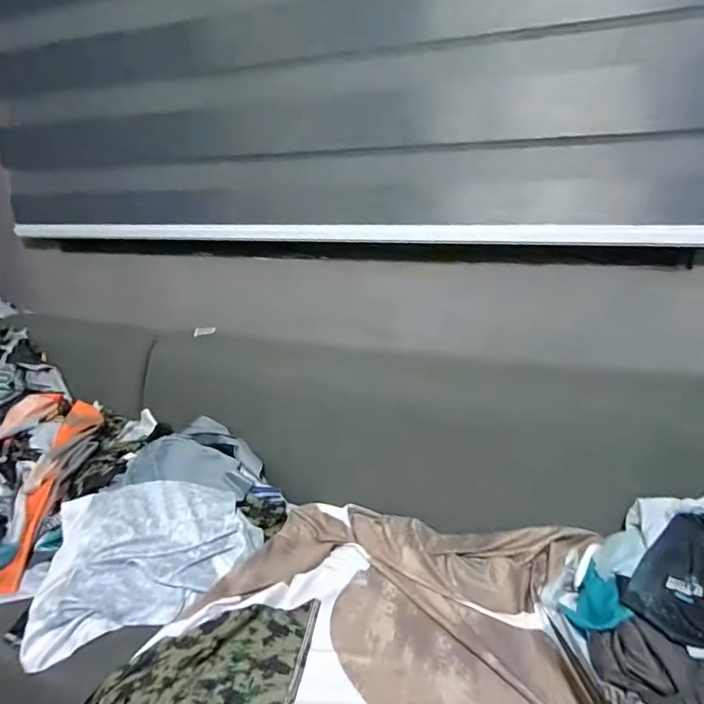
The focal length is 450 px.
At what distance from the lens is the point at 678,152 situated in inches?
30.61

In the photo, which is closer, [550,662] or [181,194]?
[550,662]

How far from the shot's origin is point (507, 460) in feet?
3.35

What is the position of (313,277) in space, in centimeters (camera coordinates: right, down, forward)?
(-9.2, -17.8, 109.4)

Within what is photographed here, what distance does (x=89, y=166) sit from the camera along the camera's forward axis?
1573 mm

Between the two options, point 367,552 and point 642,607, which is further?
point 367,552

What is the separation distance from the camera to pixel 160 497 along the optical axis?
2.851 feet

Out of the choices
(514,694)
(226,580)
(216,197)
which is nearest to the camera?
(514,694)

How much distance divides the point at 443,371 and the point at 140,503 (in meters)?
0.71

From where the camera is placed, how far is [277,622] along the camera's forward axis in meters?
0.71

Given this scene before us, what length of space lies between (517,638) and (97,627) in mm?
651

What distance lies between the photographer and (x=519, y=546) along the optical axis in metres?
0.82

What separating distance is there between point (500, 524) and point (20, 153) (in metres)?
1.75

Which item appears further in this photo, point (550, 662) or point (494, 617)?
point (494, 617)

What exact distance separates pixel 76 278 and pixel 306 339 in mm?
1026

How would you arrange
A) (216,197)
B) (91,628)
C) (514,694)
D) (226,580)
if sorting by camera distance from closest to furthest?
(514,694), (91,628), (226,580), (216,197)

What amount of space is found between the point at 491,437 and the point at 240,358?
657 millimetres

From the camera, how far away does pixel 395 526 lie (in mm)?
908

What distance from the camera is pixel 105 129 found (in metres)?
1.55

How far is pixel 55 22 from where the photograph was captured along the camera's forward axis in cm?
145.9

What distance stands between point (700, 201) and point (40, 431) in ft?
4.74

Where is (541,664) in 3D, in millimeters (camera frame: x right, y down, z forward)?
(276, 456, 637)

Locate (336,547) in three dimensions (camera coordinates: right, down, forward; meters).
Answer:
(-0.030, 0.384, 0.868)
